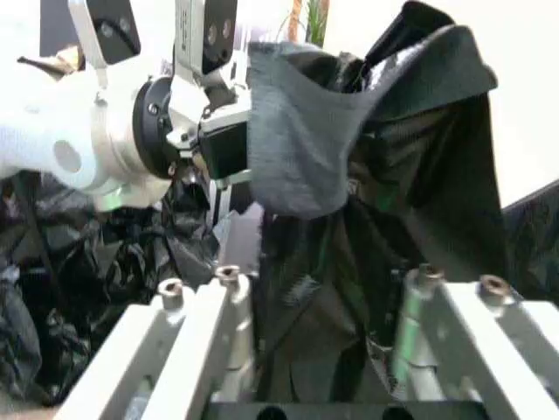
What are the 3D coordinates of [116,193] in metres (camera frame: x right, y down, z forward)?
(-0.169, -0.015, 0.301)

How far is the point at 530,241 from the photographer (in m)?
0.33

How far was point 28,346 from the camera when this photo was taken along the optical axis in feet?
2.09

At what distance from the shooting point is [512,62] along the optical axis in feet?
1.30

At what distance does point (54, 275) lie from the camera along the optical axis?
0.71 metres

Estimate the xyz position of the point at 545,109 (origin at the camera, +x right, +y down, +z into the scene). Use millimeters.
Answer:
(347, -99, 362)

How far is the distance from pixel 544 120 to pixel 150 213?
93.5cm

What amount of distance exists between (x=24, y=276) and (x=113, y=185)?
0.60 m

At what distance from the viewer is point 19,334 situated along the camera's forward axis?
0.64 meters

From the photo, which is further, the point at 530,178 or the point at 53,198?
the point at 53,198

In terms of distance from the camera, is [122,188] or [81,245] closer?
[122,188]

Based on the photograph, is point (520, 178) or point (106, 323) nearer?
point (520, 178)

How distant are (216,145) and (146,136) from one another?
0.08 metres

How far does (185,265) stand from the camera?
874 millimetres

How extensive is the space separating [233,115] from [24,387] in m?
0.74

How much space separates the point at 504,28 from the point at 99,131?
1.753 ft

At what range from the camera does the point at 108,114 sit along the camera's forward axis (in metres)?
0.25

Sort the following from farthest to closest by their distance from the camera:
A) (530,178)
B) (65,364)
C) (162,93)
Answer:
1. (65,364)
2. (530,178)
3. (162,93)

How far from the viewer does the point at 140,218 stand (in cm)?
89.1

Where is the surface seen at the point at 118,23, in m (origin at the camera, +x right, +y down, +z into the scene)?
(-0.134, -0.121, 0.240)

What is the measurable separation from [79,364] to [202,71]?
2.392 feet

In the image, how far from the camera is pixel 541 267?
322 millimetres

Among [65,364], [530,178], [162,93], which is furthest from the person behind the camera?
[65,364]
